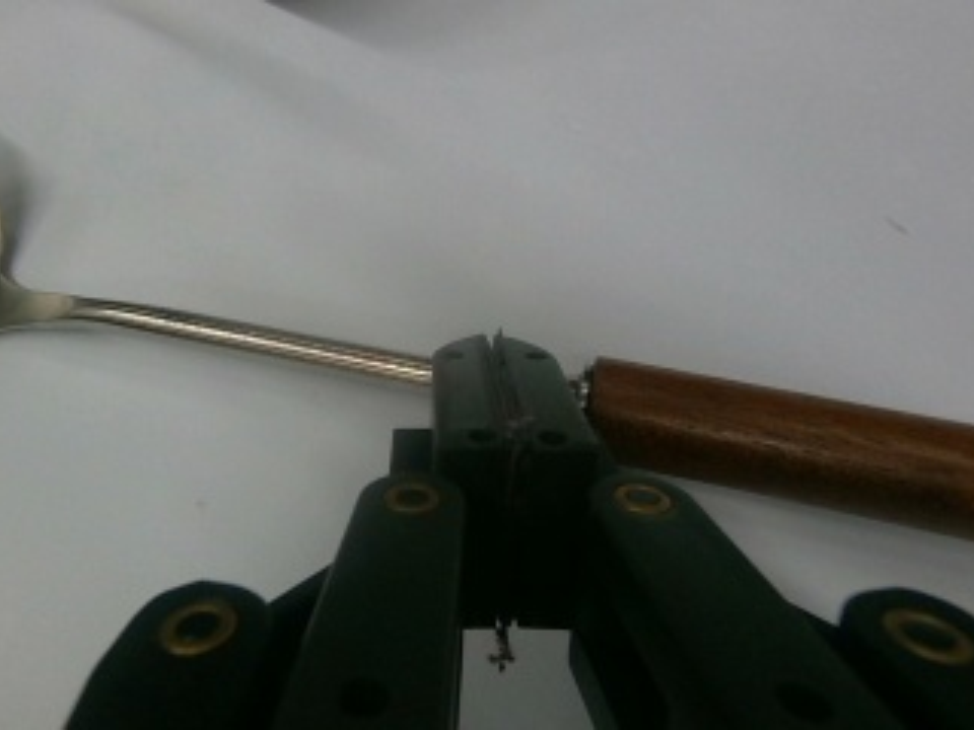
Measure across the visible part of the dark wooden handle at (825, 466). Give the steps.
Physical size ≈ 1.8 cm
Edge pixels: (818, 503), (839, 402)
Size in pixels = √((839 − 818)² + (503 − 402)²) = 103 px
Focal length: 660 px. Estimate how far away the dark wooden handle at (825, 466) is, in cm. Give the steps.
Depth = focal length × physical size / size in pixels = 660 × 1.8 / 103 = 11.5 cm
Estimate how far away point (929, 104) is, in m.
0.154
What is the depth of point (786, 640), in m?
0.053
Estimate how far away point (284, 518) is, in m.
0.127
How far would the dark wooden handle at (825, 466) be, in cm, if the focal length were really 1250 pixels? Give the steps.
Depth = focal length × physical size / size in pixels = 1250 × 1.8 / 103 = 21.8 cm
